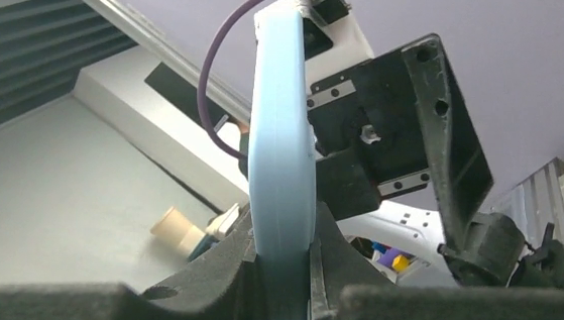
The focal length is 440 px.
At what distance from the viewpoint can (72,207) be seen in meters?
3.085

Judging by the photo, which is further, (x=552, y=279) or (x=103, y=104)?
(x=103, y=104)

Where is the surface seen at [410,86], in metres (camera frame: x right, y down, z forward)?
(0.081, -0.046, 0.271)

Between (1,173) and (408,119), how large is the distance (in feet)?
11.065

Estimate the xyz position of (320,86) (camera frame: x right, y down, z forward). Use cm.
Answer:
(2.7, -5.1, 30.2)

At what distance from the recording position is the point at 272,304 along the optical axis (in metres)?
0.104

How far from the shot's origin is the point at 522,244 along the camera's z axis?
480 millimetres

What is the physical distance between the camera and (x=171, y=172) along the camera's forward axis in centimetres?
361.9

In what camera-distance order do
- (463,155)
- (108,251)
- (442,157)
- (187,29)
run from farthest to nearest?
(108,251) → (187,29) → (463,155) → (442,157)

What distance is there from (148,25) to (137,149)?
2900 millimetres

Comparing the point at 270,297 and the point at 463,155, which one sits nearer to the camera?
the point at 270,297

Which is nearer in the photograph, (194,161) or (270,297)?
(270,297)

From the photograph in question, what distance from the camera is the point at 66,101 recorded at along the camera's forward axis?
3610 millimetres

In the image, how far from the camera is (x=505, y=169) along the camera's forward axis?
747mm

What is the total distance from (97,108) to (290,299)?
3.862m

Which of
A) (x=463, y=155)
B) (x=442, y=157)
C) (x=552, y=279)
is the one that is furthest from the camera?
(x=552, y=279)

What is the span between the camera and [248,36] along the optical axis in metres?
0.810

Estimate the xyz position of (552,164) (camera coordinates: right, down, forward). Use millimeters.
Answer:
(453, 7, 702)

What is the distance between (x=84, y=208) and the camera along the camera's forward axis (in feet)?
10.219

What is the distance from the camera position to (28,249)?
280.5cm

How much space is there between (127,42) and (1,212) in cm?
174.1

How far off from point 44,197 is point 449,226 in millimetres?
3299

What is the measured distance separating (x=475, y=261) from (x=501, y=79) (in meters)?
0.344
